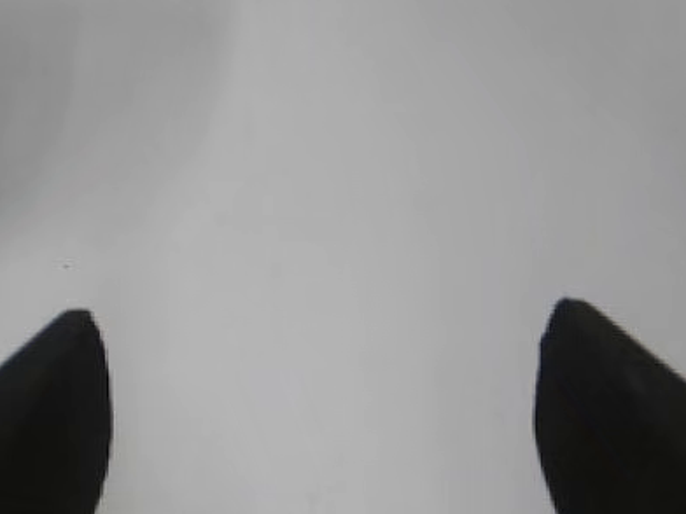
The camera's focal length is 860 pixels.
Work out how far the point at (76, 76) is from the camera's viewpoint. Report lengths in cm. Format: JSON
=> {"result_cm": 44.1}
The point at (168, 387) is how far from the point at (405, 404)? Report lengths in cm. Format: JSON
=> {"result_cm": 9.6}
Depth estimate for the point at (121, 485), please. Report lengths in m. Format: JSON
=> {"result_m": 0.332}
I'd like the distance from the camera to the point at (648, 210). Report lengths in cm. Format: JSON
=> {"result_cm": 40.2}
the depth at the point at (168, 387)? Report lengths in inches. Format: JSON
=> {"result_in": 13.9}
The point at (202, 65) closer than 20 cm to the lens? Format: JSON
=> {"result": false}
